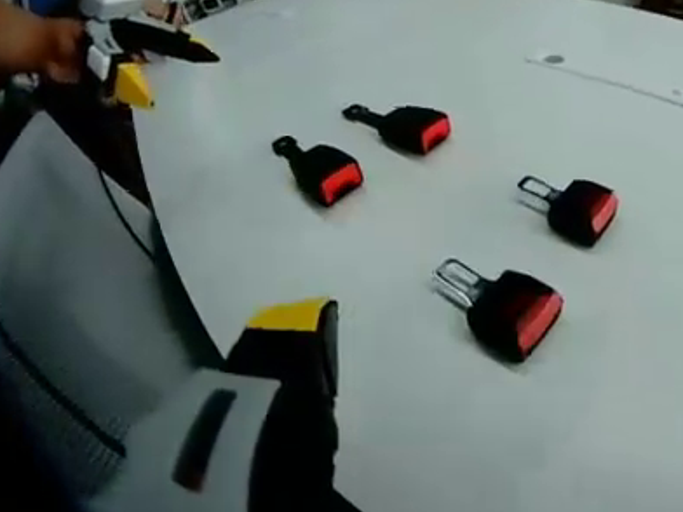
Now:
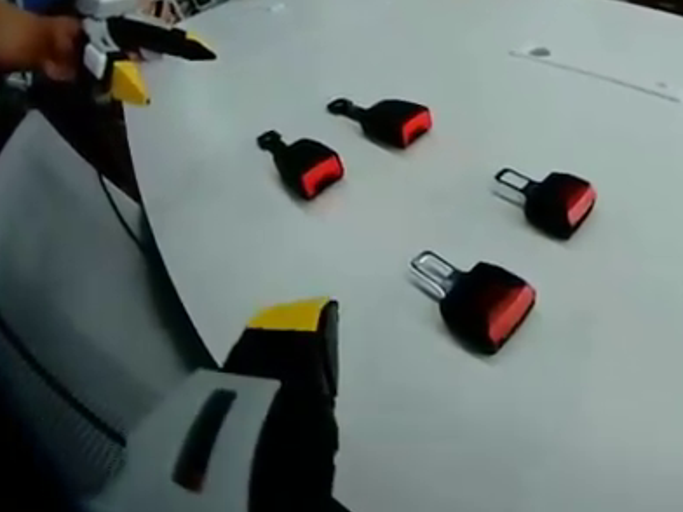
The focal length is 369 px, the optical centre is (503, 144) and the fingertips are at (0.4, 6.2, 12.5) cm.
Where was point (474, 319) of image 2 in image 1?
[502, 328]
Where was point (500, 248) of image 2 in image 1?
[524, 255]
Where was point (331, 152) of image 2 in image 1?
[350, 159]
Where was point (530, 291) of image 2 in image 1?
[558, 299]
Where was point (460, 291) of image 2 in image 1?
[487, 300]
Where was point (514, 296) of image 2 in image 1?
[542, 305]
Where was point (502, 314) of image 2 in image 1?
[531, 322]
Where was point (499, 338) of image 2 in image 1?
[527, 347]
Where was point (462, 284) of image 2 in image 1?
[489, 293]
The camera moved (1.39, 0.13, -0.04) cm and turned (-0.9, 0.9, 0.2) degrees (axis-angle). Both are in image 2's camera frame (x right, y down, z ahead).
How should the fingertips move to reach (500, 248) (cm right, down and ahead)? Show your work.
In image 1: (524, 255)
Lens distortion: small
Corrected for the turn = (524, 255) rotated by (0.9, -0.9, -0.2) degrees = (518, 249)
Disparity in x = 518 - 500 = 18 px
Pixels from centre = 518 - 503 = 15 px
Depth = (focal length * move right - pixels from centre * move ahead) / disparity = (369 * 1.39 - 15 * (-0.04)) / 18 = (512.91 - (-0.6)) / 18 = 513.51 / 18 = 28.5 cm
Right of the camera ~ -0.2 cm
Down from the camera ~ 8.3 cm
Offset = (right, down, depth) - fingertips = (-0.2, 8.3, 28.5) - (0.4, 6.2, 12.5) = (-0.6, 2.1, 16.0) cm
Between the fingers? no
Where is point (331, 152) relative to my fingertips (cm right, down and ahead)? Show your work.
In image 1: (350, 159)
Lens distortion: too large to triangulate
Depth ~ 31.9 cm
Right of the camera ~ -16.1 cm
Down from the camera ~ 0.8 cm
Offset = (right, down, depth) - fingertips = (-16.1, 0.8, 31.9) - (0.4, 6.2, 12.5) = (-16.5, -5.4, 19.4) cm
Between the fingers? no
